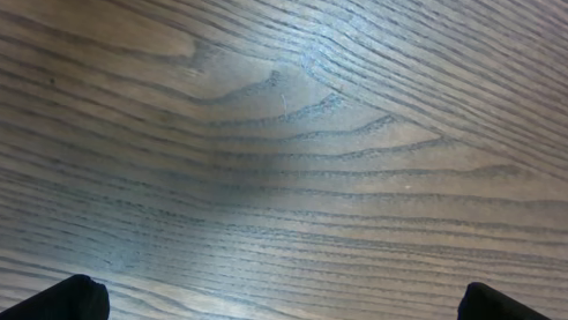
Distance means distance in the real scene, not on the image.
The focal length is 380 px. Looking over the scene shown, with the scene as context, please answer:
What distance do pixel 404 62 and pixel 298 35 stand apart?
0.054m

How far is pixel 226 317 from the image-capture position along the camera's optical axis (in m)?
0.207

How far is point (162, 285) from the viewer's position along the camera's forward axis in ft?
0.638

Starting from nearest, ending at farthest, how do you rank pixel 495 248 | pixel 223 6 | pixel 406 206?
pixel 223 6, pixel 406 206, pixel 495 248

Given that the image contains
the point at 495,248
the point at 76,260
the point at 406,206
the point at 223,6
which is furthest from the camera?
the point at 495,248

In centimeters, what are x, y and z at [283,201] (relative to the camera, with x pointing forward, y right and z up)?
(19.3, 0.0, -2.1)

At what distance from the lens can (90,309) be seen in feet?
0.302

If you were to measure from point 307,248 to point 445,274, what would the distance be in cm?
9.0

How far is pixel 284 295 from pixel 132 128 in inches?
4.75

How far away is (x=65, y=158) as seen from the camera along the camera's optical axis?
167mm

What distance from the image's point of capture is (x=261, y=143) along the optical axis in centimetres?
18.2

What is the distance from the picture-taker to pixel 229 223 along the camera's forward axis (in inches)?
7.52

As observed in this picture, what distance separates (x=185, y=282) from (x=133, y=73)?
0.109 meters

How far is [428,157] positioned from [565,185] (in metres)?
0.094

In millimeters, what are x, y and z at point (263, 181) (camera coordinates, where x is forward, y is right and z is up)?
(188, -10, -11)

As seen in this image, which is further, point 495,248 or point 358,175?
point 495,248

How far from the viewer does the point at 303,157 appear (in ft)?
0.615

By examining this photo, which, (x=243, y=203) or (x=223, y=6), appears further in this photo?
(x=243, y=203)

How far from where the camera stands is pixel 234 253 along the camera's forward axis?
19.6cm

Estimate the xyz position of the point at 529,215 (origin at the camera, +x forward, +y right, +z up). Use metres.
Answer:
(0.224, 0.147, -0.033)

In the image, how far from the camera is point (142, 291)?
19.3cm

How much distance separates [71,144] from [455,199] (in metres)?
0.199

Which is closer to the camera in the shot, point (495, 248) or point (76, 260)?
point (76, 260)
